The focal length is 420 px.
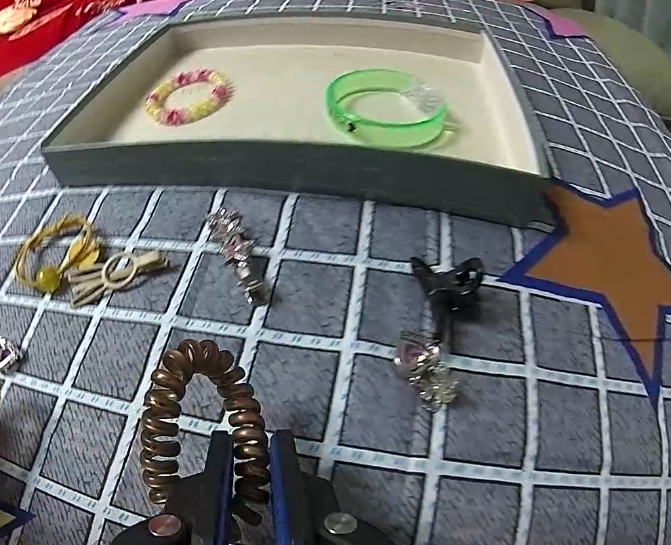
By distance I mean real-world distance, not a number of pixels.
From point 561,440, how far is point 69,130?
13.11 inches

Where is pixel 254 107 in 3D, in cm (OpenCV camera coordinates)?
(-5.1, -11.6, 27.1)

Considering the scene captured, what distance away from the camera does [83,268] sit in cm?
18.7

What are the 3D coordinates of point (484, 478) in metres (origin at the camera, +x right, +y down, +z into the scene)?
(0.058, 0.072, 0.134)

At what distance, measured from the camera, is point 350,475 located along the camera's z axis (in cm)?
13.5

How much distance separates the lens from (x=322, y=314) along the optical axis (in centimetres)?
17.5

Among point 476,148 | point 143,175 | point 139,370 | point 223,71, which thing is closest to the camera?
point 139,370

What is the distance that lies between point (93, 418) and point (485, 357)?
6.53 inches

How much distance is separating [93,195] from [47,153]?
0.045 metres

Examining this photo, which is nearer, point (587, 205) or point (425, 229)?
point (425, 229)

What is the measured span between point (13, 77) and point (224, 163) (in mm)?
1420

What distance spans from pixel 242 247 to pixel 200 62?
246mm

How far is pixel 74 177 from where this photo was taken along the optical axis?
0.228 metres

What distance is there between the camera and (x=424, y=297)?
0.593 ft

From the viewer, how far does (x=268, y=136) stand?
0.249m

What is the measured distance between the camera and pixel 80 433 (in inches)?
5.52

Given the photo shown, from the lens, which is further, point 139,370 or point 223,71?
point 223,71

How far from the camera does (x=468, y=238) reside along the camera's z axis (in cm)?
20.1

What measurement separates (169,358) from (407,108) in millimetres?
233

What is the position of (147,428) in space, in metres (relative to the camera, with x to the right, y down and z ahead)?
(-0.051, 0.042, 0.101)

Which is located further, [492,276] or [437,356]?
[492,276]

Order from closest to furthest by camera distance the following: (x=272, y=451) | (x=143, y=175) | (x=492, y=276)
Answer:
1. (x=272, y=451)
2. (x=492, y=276)
3. (x=143, y=175)

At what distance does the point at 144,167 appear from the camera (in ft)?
0.707
